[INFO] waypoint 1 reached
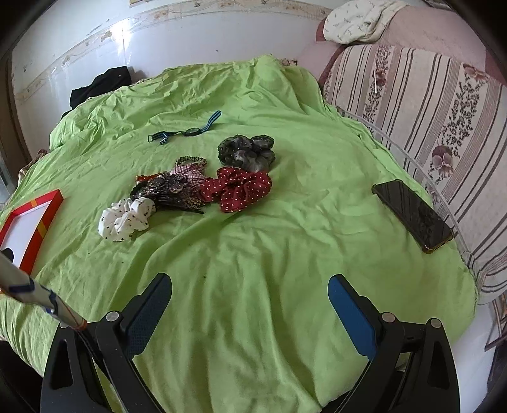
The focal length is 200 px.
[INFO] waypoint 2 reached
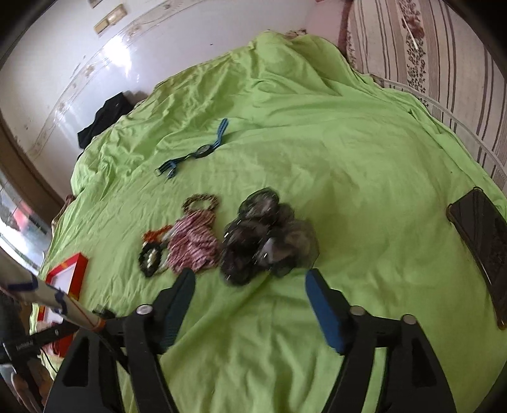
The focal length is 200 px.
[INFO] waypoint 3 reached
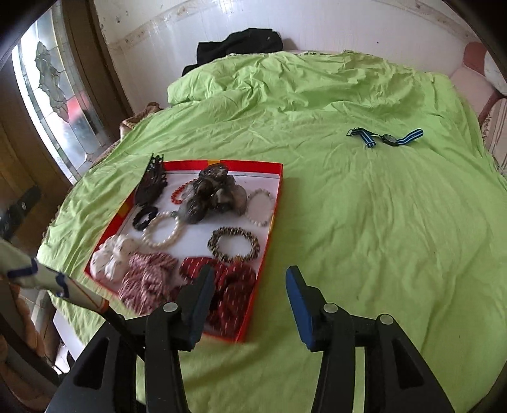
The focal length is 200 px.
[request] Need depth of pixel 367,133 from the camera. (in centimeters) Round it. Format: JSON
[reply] {"result_cm": 36}
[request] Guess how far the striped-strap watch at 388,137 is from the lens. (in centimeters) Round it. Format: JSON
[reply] {"result_cm": 36}
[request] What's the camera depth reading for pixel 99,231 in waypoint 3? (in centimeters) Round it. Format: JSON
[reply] {"result_cm": 30}
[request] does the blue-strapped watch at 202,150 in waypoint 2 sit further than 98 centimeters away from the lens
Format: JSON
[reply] {"result": false}
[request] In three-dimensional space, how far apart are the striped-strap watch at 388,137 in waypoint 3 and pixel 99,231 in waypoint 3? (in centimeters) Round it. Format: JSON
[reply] {"result_cm": 68}
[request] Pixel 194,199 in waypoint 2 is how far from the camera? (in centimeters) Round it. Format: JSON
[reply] {"result_cm": 31}
